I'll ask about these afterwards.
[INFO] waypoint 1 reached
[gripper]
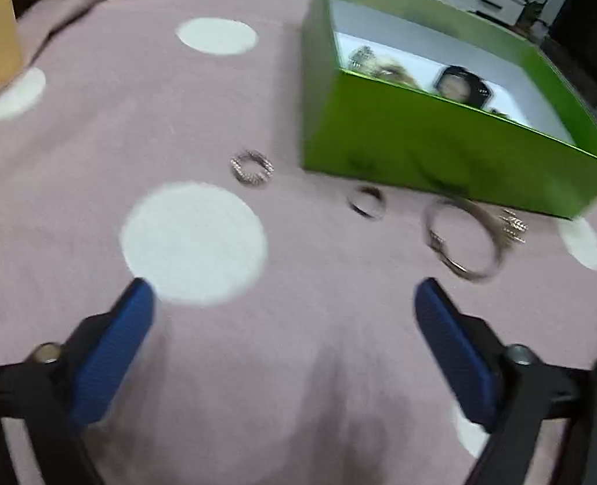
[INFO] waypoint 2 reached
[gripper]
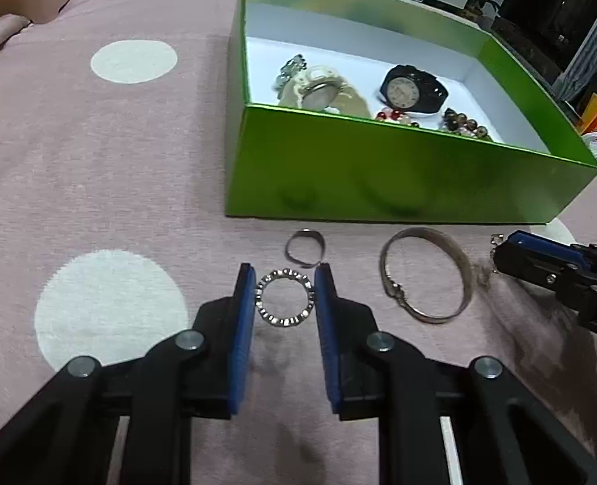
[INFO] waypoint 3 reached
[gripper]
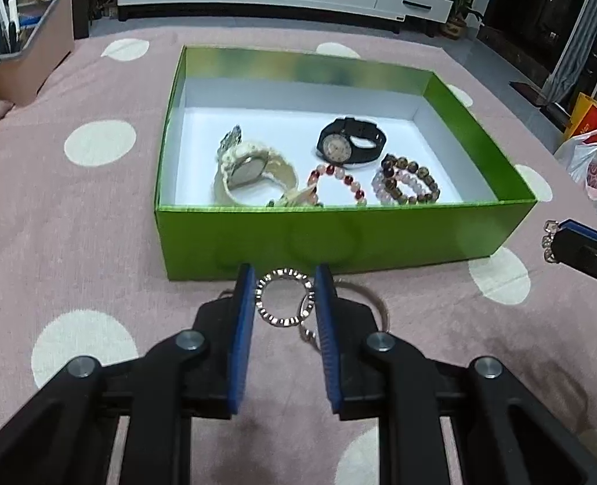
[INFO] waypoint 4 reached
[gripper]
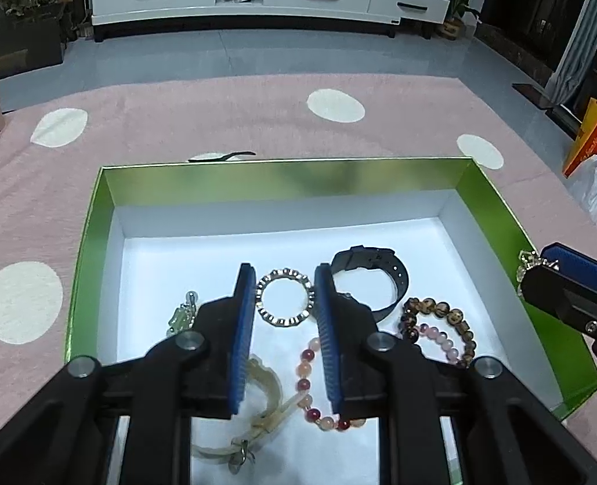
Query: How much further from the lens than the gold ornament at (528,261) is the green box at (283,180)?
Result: 0.088m
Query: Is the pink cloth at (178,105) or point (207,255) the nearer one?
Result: point (207,255)
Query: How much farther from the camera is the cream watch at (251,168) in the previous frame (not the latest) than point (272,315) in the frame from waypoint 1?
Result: 0.104m
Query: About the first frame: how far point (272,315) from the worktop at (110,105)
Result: 0.170m
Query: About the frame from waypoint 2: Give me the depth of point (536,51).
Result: 1.934m
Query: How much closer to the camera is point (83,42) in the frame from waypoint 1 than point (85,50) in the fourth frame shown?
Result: 1.016m
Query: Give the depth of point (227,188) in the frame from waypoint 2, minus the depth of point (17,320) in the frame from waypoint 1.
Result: 0.055m
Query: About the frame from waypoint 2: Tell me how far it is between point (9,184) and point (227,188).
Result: 0.129m
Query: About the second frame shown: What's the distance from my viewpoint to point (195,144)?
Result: 0.204m
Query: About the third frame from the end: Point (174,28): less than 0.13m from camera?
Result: no
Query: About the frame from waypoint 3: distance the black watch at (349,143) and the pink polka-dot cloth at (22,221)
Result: 0.286m
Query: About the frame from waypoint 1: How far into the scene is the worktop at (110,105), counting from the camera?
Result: 0.200m
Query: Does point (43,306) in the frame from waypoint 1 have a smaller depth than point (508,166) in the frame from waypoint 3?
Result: yes
